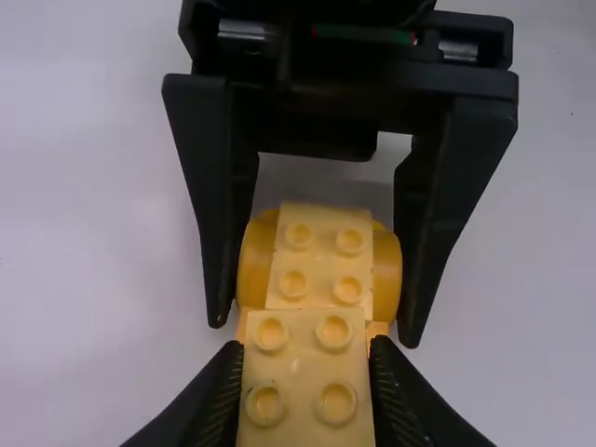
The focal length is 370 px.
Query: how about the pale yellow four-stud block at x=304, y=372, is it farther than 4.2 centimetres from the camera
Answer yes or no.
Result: Yes.
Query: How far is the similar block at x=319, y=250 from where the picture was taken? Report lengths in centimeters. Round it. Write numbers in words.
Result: Eleven centimetres.
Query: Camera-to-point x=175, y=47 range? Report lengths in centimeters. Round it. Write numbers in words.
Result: Twenty-two centimetres.
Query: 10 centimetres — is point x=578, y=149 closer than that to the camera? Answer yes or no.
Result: No.
